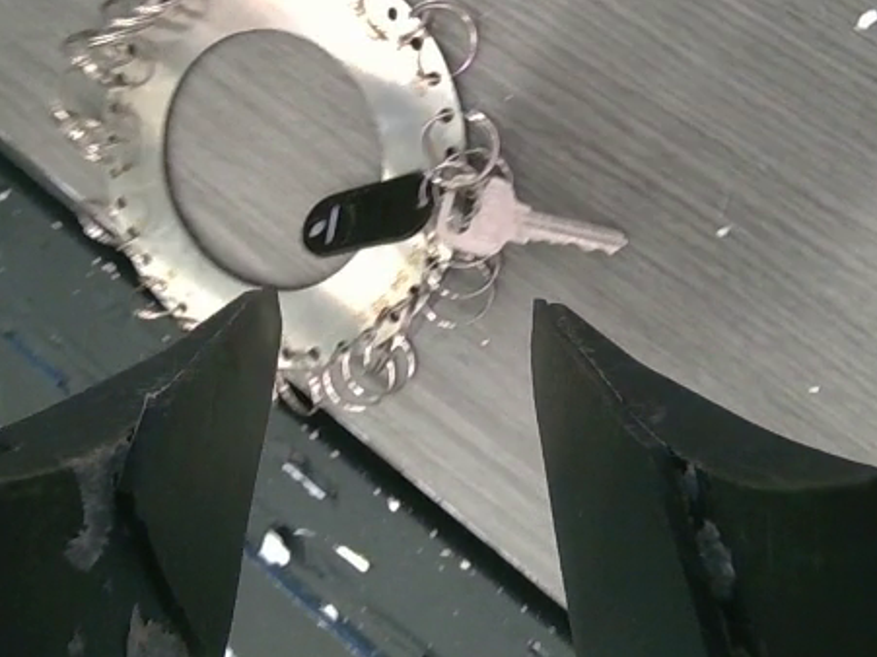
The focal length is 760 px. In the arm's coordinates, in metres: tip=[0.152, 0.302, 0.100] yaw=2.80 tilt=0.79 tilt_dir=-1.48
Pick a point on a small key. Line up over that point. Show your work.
Small key: pixel (500, 220)
Spot straight below the gripper: (517, 246)
Error right in the picture: about -0.005 m
Error up in the picture: about 0.007 m
Picture right, in the arm's axes = (cos(yaw), sin(yaw)) = (cos(2.80), sin(2.80)) = (-0.942, 0.335)
Picture up, in the arm's axes = (-sin(yaw), cos(yaw)) = (-0.335, -0.942)
Move = error right * picture right + error up * picture up = -0.005 * (-0.942, 0.335) + 0.007 * (-0.335, -0.942) = (0.002, -0.008) m
Goal = tip + move = (0.152, 0.302) + (0.002, -0.008) = (0.154, 0.294) m
Distance to move = sqrt(0.002^2 + (-0.008)^2) = 0.008 m
Lined up before moving (within 0.02 m)? 0.008 < 0.02, so yes
